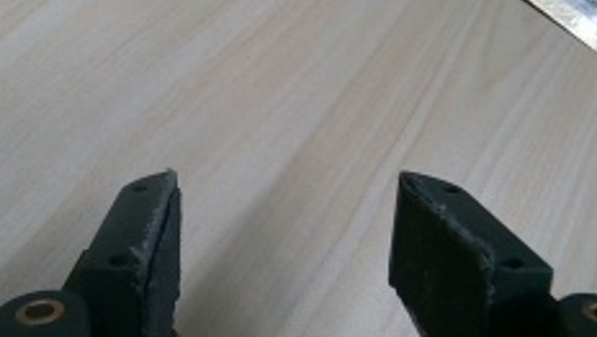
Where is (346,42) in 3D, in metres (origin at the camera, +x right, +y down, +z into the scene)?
(0.015, -0.040, 0.183)

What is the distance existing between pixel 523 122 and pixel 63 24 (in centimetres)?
14.9

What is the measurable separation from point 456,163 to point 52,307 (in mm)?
137

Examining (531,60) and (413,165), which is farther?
(531,60)

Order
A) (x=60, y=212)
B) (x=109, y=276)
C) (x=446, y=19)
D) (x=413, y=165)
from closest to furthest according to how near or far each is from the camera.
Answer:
1. (x=109, y=276)
2. (x=60, y=212)
3. (x=413, y=165)
4. (x=446, y=19)

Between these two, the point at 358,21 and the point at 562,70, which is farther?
the point at 562,70

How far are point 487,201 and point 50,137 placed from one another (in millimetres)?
128

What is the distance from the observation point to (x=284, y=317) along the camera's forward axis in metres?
0.140

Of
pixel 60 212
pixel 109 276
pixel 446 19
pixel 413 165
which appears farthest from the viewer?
pixel 446 19

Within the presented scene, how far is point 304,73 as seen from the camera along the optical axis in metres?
0.173

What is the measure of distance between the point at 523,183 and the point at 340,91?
0.213ft

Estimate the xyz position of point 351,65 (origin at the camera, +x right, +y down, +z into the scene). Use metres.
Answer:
(0.016, -0.032, 0.180)

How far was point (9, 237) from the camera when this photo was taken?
12.5 cm

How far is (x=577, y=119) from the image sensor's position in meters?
0.203

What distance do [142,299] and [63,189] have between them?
74 mm

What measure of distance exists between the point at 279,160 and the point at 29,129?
67 millimetres

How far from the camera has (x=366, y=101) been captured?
176mm

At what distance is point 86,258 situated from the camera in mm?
73

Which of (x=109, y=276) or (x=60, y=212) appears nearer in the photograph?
(x=109, y=276)

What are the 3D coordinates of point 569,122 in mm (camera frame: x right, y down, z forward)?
(92, -16, 201)

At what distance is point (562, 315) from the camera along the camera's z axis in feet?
0.227

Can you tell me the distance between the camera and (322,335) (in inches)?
5.57

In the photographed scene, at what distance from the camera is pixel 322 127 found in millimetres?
167
